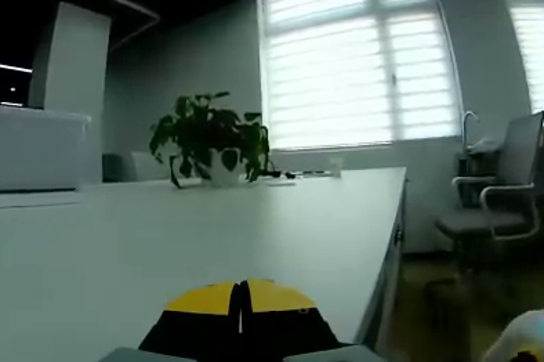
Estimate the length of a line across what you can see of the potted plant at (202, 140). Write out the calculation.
Actual size ≈ 41.0 cm
Edges: (149, 146), (267, 134)
Size in pixels = sqrt((267 - 149)^2 + (146 - 134)^2) = 119 px
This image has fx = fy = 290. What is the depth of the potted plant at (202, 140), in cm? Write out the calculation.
Distance from the camera = focal length * actual size / size in pixels = 290 * 41.0 / 119 = 99.9 cm
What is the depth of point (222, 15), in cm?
324.4
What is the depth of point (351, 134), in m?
2.442
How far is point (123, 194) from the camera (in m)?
0.762
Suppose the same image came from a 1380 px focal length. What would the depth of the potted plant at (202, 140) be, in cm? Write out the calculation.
Distance from the camera = focal length * actual size / size in pixels = 1380 * 41.0 / 119 = 475.5 cm
